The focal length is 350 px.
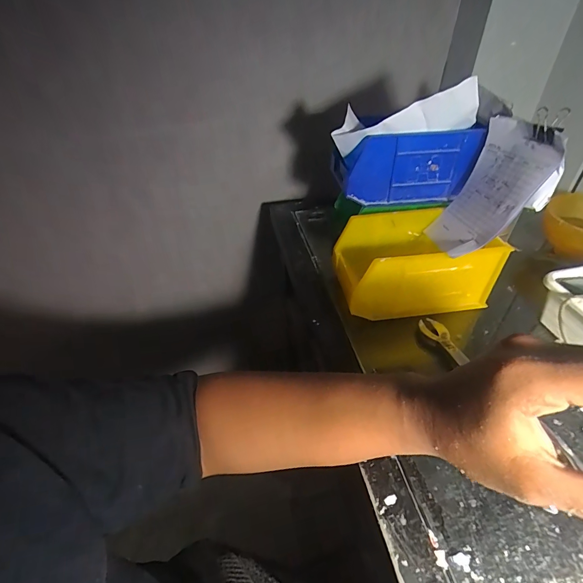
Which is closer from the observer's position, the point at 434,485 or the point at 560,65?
the point at 434,485

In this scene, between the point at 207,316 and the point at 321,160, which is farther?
the point at 207,316

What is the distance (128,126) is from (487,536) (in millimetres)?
593

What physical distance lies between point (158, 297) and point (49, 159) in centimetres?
34.3

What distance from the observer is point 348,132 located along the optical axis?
1.273 ft

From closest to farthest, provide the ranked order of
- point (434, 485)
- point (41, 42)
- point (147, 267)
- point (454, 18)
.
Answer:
point (434, 485)
point (41, 42)
point (454, 18)
point (147, 267)

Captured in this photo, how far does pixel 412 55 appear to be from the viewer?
1.950ft

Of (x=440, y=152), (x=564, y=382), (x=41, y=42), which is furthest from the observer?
(x=41, y=42)

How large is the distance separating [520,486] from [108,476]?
26.4cm

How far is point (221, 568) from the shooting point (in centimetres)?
28.6

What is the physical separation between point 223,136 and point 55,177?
0.295 meters

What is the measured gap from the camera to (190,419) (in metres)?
0.323

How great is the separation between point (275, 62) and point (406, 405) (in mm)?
511

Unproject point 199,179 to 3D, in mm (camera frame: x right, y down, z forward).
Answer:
(-173, -211, 654)

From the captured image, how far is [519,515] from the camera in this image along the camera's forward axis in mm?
259

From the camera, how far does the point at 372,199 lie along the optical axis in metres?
0.427

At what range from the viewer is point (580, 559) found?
238 mm

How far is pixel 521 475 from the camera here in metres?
0.182

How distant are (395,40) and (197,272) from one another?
1.885 feet

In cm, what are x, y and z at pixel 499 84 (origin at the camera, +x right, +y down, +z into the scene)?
(34.8, -34.7, 58.3)

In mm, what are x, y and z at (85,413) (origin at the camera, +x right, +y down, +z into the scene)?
(-150, 89, 253)

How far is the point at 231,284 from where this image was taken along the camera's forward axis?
807 millimetres

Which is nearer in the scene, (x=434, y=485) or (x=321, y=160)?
(x=434, y=485)
